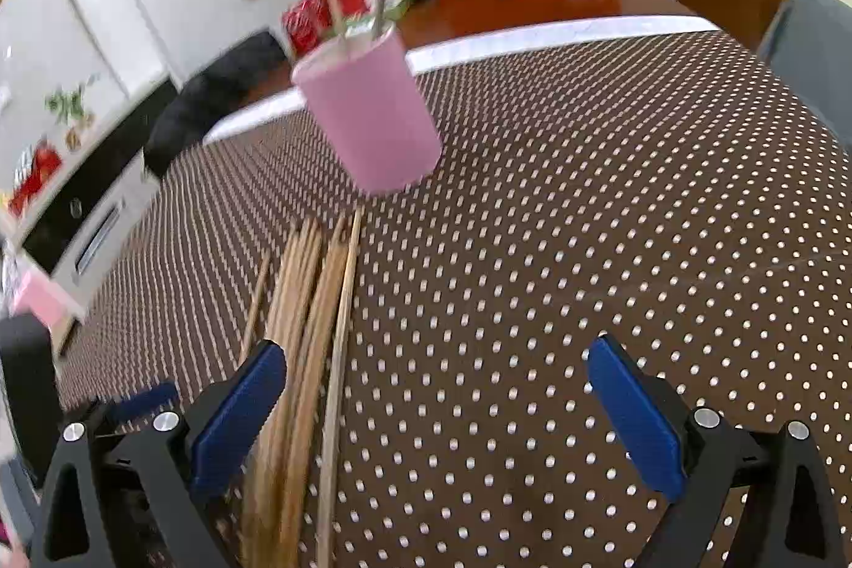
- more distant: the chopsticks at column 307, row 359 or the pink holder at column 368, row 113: pink holder
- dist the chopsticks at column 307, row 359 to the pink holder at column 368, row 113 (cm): 16.2
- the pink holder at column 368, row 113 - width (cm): 7.5
